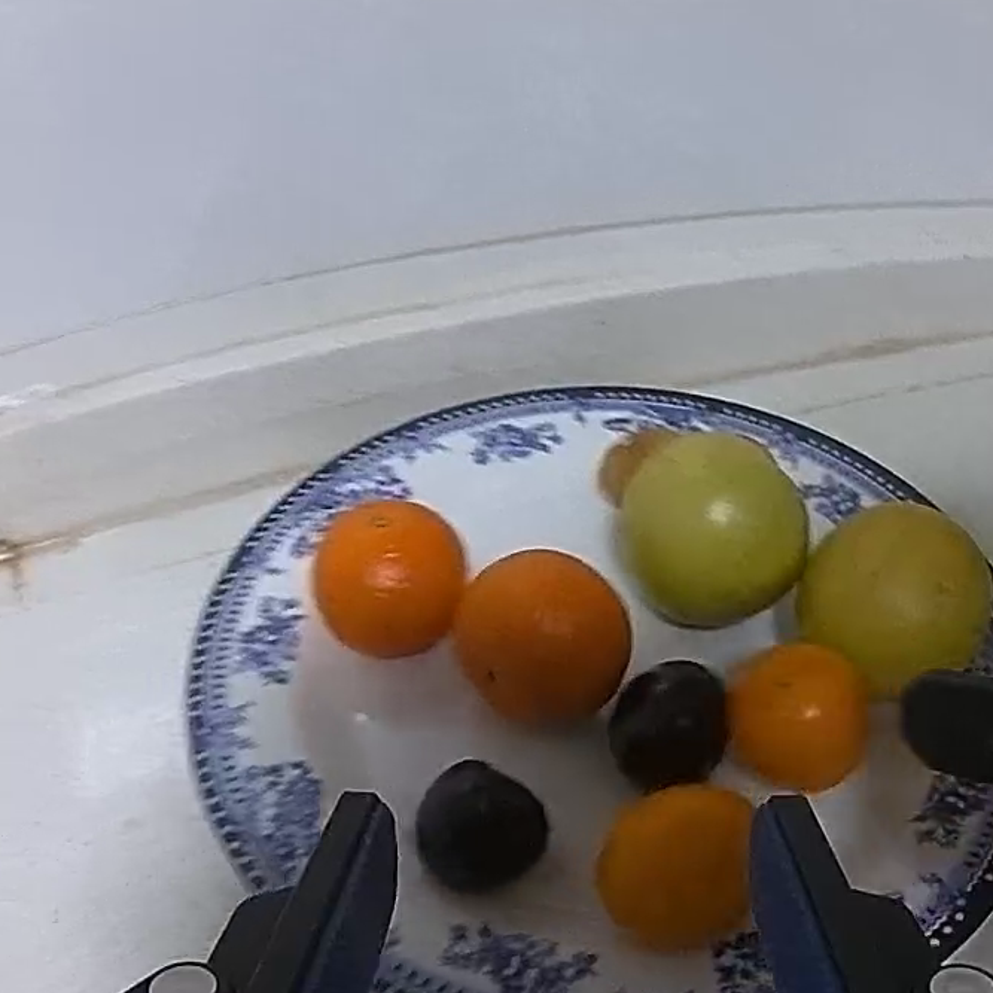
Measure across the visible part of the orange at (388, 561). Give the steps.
Real size ≈ 3.9 cm
Opposite edges: (388, 500), (388, 657)
Size in pixels = 657 − 500 = 157 px
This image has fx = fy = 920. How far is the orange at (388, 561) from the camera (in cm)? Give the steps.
Distance = focal length × real size ÷ size in pixels = 920 × 3.9 ÷ 157 = 22.9 cm
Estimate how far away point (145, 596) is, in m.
0.25
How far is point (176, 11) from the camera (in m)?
0.19
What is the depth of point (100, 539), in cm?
26.6
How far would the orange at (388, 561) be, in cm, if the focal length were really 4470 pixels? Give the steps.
Distance = focal length × real size ÷ size in pixels = 4470 × 3.9 ÷ 157 = 111.0 cm
